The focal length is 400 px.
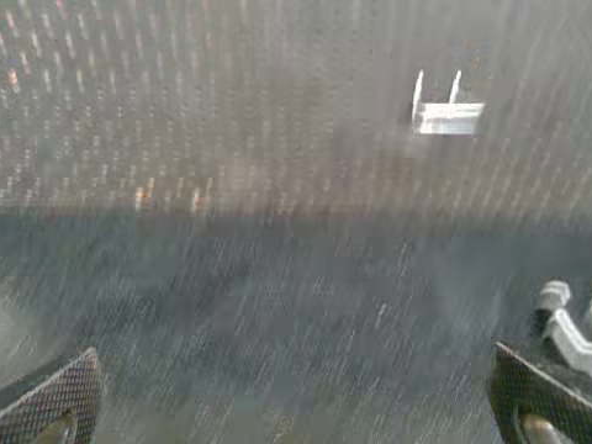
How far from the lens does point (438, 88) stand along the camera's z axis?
0.302m

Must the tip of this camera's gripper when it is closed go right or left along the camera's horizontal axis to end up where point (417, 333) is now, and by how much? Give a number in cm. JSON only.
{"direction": "right", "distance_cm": 8.1}

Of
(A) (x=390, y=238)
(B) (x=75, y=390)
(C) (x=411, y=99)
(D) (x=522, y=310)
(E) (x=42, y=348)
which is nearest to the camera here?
(B) (x=75, y=390)

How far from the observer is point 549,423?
0.071m

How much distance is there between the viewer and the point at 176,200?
36.0 centimetres

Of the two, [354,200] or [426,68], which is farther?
[354,200]

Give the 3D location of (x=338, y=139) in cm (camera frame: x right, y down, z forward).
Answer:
(3.4, -6.7, 32.6)

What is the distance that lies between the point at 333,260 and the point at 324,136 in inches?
3.96

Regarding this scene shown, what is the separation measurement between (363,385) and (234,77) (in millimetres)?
231

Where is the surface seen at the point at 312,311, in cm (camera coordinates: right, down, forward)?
(1.1, 6.2, 27.6)

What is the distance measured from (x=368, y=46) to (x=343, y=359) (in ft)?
0.705

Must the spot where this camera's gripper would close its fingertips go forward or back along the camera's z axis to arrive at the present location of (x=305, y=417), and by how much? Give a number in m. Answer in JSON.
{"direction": "forward", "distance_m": 0.121}

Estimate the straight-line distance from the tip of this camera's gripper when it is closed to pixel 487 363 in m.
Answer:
0.197

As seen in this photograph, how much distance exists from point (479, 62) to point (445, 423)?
242mm

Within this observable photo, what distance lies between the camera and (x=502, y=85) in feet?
0.984

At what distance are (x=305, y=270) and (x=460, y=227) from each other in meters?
0.145

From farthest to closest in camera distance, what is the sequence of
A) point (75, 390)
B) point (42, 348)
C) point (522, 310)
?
point (522, 310)
point (42, 348)
point (75, 390)

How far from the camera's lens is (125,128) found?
0.323m

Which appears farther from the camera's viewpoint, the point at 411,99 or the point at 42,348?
the point at 411,99

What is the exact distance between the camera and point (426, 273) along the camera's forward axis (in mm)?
305

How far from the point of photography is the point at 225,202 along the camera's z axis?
1.185ft

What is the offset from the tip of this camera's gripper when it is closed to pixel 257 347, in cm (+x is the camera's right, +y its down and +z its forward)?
(-2.2, 4.3, 15.6)

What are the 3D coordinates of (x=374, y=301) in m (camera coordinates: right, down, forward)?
(0.055, 0.056, 0.283)

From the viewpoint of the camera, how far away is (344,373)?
23.9 centimetres

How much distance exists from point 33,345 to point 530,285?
345 millimetres

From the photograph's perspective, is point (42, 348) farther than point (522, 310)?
No

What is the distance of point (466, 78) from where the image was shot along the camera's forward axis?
297mm
